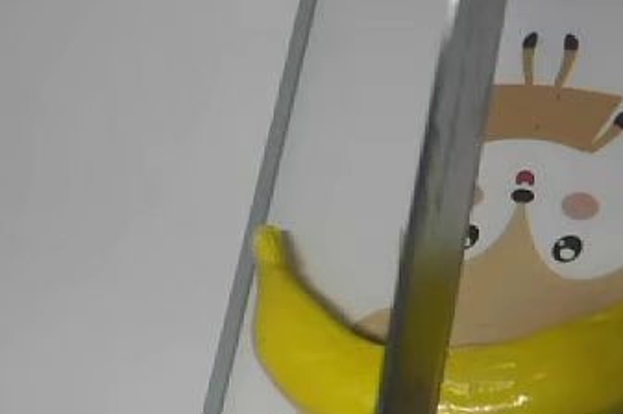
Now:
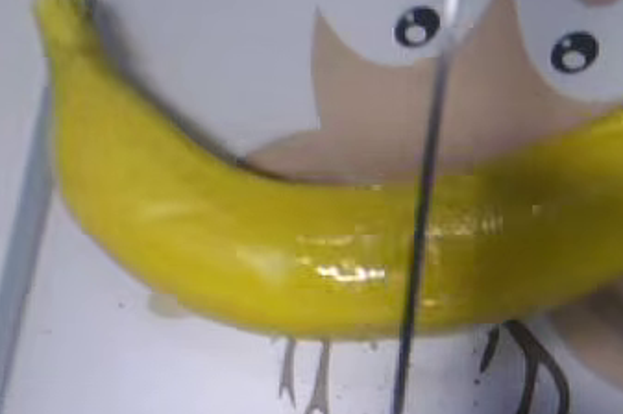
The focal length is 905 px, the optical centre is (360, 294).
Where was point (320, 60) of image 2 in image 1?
[403, 261]
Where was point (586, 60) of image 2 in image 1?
[575, 253]
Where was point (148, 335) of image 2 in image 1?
out of view
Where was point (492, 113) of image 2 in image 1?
[515, 291]
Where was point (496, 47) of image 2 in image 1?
[516, 248]
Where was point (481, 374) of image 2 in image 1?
out of view
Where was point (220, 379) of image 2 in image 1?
out of view
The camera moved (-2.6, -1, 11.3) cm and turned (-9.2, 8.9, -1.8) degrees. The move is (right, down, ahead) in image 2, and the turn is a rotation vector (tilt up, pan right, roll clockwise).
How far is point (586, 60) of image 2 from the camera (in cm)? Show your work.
Match in image 1: (575, 253)
Lens distortion: small
Corrected for the turn = (575, 253) rotated by (9.2, -8.9, 1.8) degrees = (437, 112)
Disparity in x = 437 - 586 = -149 px
Pixels from centre = 437 - 360 = 77 px
Depth = (focal length × move right - pixels from centre × move ahead) / disparity = (905 × (-2.6) - 77 × 11.3) / (-149) = (-2353 - 870.1) / (-149) = -3223.1 / (-149) = 21.6 cm
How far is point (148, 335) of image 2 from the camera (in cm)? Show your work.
Match in image 1: out of view, so can't triangulate
Depth ≈ 22.0 cm
